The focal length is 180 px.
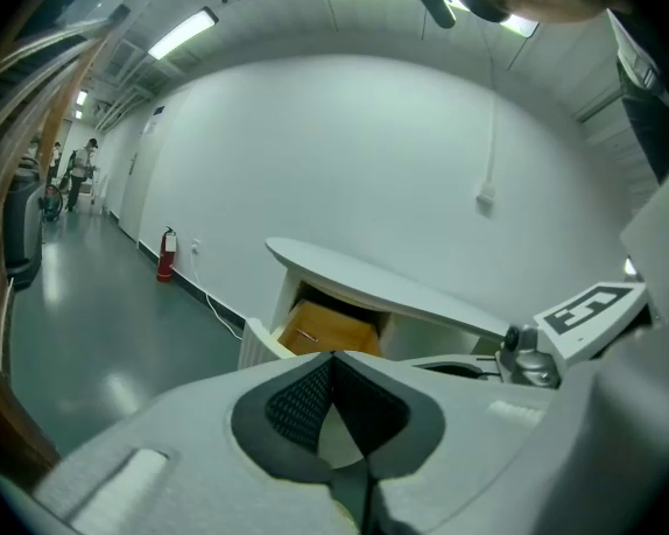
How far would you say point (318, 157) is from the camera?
0.920m

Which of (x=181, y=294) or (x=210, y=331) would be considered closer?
(x=210, y=331)

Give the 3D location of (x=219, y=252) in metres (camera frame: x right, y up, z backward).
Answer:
(-0.828, 0.108, -1.137)

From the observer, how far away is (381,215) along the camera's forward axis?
87.3cm

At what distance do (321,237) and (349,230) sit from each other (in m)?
0.159

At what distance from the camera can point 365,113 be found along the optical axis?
2.750 ft

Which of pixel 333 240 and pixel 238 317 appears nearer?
pixel 333 240

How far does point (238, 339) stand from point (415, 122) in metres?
1.743

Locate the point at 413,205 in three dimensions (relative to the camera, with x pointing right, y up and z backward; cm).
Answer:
(40.6, 31.9, -83.4)

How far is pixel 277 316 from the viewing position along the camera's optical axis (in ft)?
1.697

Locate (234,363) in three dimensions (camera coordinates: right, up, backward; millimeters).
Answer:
(-586, -565, -883)

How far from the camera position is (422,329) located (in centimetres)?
87.7

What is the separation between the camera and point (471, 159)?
73.5 cm

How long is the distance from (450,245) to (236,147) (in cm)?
155.6

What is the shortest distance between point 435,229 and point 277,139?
1.109 metres

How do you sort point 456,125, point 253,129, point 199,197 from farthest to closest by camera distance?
point 199,197 > point 253,129 > point 456,125

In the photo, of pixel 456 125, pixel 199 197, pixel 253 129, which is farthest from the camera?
pixel 199 197

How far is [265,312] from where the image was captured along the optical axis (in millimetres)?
1092

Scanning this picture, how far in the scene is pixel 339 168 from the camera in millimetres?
899

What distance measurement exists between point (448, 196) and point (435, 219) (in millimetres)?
150

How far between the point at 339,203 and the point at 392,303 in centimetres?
73.8

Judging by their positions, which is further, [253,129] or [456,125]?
[253,129]

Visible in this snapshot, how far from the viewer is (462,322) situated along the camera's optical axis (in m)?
0.337
